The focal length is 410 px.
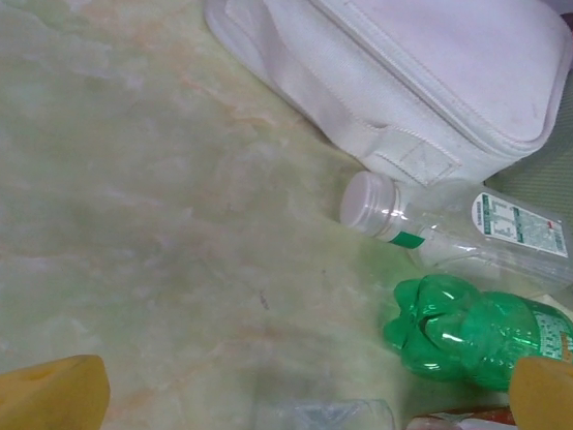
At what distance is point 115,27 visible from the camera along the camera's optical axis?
281 mm

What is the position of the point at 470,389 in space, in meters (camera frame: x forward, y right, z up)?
(0.262, 0.123, -0.117)

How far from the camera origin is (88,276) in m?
0.21

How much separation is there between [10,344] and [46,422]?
0.14m

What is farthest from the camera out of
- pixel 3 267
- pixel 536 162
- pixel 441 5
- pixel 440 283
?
pixel 536 162

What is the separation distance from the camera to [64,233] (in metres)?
0.21

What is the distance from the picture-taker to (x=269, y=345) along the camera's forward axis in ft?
0.74

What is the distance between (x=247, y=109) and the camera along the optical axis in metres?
0.29

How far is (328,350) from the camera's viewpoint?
238 mm

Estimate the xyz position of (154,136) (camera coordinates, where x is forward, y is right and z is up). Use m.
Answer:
(0.256, -0.082, 0.048)

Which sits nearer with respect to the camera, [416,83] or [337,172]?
[416,83]

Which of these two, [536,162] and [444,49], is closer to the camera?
[444,49]

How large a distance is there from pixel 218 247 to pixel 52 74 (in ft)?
0.47

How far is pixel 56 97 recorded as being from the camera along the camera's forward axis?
9.56 inches

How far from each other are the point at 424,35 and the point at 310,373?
21.3 centimetres

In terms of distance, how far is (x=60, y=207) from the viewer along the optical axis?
0.711 ft

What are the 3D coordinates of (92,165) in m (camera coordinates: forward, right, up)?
(0.233, -0.109, 0.028)

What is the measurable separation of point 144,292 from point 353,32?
7.32 inches

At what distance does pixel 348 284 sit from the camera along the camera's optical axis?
0.26 m

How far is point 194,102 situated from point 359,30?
0.384ft

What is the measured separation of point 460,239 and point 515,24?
0.19 metres

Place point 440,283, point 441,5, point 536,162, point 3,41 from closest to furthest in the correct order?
point 440,283 < point 3,41 < point 441,5 < point 536,162

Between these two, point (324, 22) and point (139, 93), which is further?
point (139, 93)
